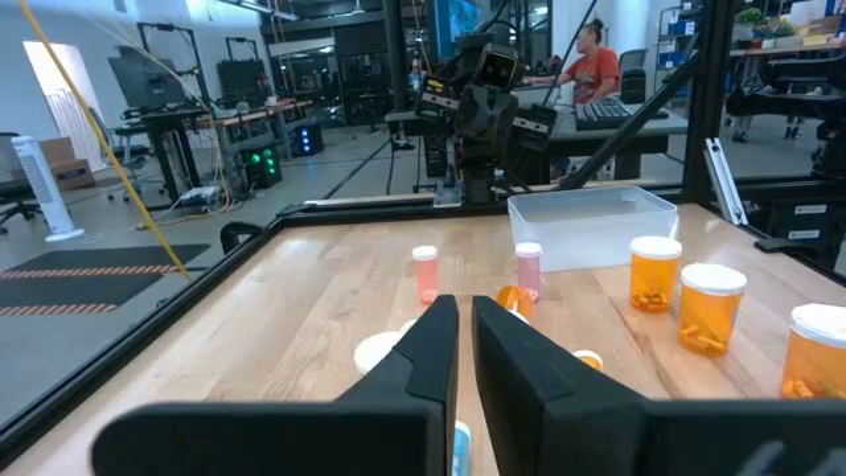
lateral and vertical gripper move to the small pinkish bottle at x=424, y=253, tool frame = 1.3 centimetres to the left, 11.3 centimetres down.
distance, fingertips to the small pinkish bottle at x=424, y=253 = 35.1 centimetres.
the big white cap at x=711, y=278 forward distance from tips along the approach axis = 21.5 centimetres.
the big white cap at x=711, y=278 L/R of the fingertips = Right.
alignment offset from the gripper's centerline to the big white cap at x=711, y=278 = 21.8 centimetres to the right, 8.8 centimetres down.
